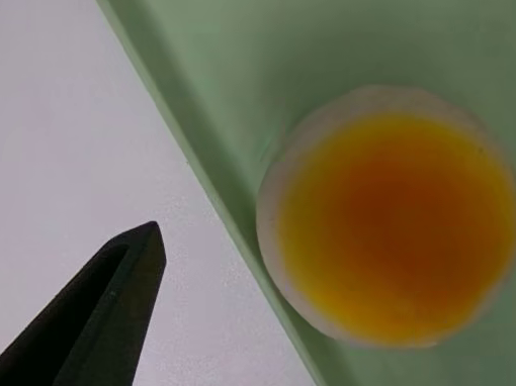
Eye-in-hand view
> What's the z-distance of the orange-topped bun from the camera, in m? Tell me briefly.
From where the picture was taken, the orange-topped bun is about 0.149 meters away.
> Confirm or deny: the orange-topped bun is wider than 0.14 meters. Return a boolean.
false
